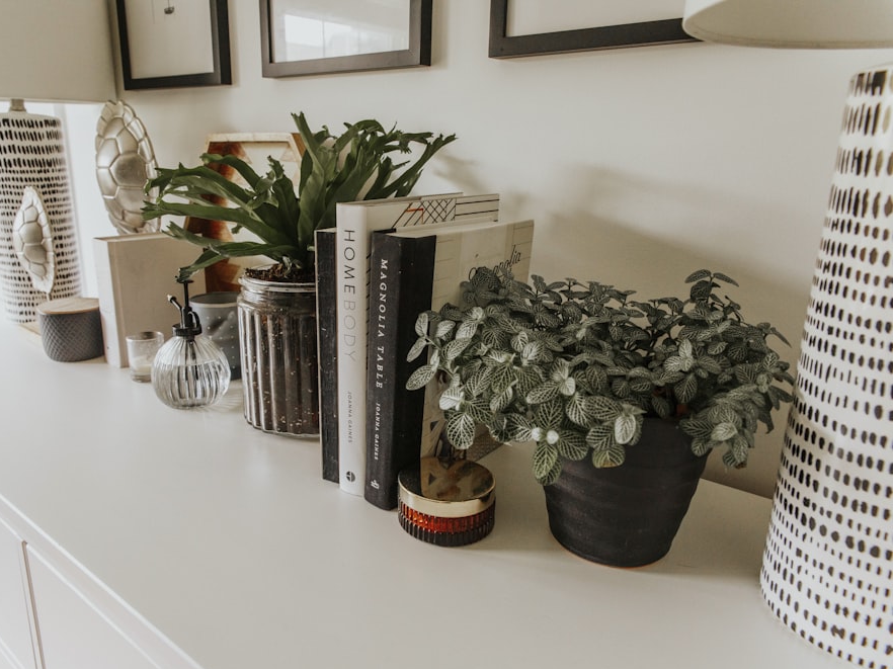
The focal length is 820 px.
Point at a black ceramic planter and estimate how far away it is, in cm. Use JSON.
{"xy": [626, 499], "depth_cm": 63.1}
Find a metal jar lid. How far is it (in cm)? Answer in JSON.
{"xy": [447, 501], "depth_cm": 68.1}
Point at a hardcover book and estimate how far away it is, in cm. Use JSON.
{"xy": [358, 303], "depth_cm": 74.0}
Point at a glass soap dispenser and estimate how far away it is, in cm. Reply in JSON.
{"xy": [189, 363], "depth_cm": 94.8}
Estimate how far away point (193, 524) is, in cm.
71.4
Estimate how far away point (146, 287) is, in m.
1.12
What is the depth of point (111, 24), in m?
1.35
